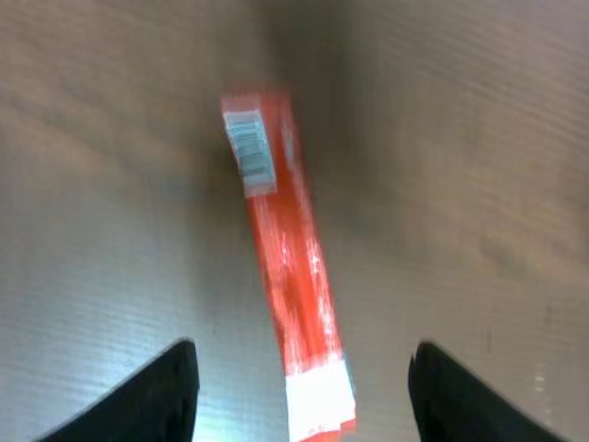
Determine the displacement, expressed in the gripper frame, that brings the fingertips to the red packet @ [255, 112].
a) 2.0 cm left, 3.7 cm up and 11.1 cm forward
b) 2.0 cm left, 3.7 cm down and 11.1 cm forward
a
